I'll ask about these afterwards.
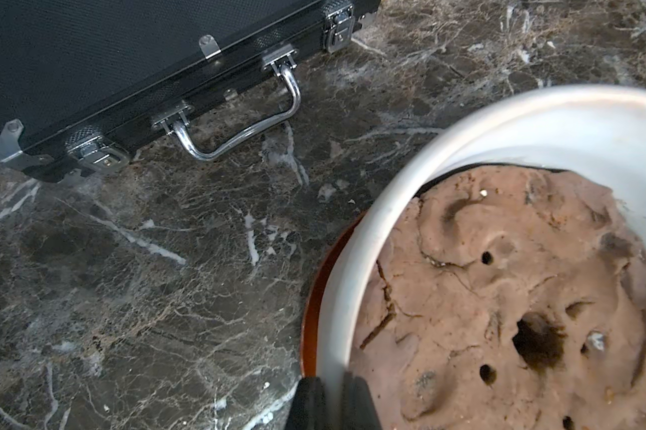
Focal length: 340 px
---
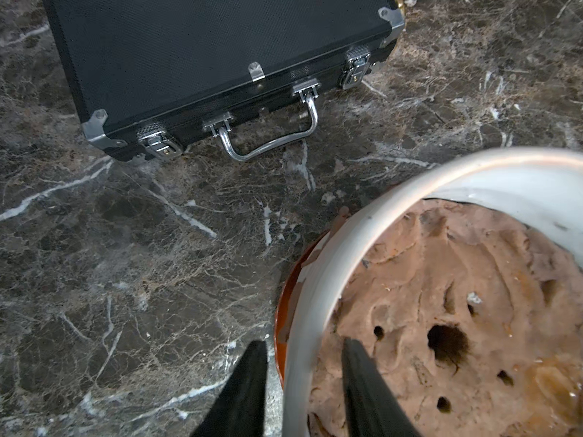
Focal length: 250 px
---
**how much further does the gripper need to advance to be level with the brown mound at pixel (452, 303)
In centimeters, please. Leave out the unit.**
3.2

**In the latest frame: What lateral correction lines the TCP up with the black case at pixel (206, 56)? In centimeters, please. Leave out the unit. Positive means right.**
-8.5

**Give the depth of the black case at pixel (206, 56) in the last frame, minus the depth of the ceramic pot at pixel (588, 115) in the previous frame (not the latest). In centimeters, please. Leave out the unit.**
9.2

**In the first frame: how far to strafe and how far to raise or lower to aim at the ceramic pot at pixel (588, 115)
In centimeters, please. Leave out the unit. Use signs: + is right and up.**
9.2, 6.0

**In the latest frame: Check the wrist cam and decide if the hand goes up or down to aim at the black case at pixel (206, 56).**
up

